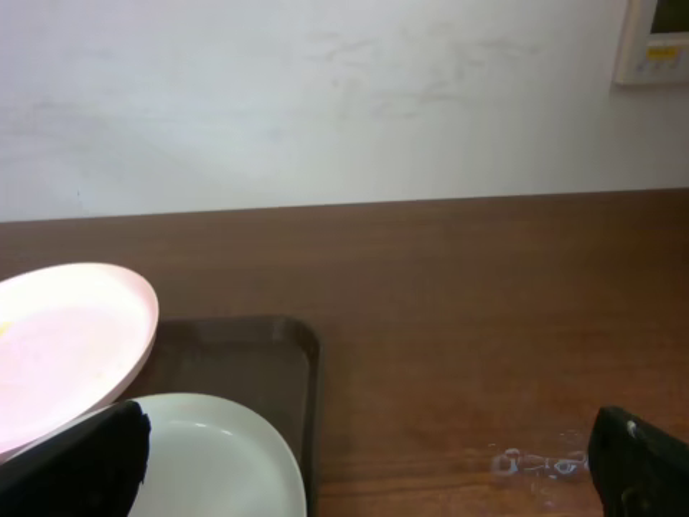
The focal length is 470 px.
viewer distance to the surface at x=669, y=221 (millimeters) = 534
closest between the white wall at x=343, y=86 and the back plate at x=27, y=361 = back plate
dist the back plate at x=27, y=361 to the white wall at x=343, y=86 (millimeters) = 418
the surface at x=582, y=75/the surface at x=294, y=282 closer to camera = surface at x=294, y=282
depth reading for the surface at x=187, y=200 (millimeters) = 627
